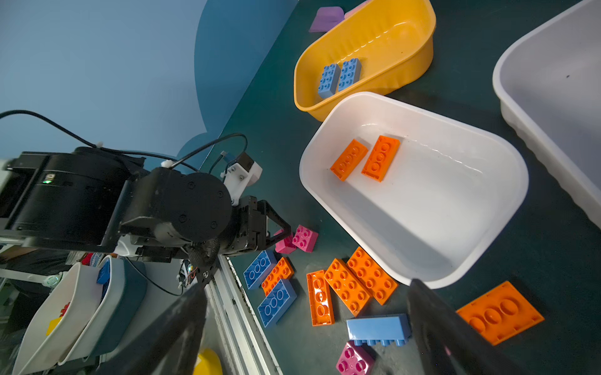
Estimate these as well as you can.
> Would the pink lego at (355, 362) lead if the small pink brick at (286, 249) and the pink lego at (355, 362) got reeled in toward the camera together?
yes
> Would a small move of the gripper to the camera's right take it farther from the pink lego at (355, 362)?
no
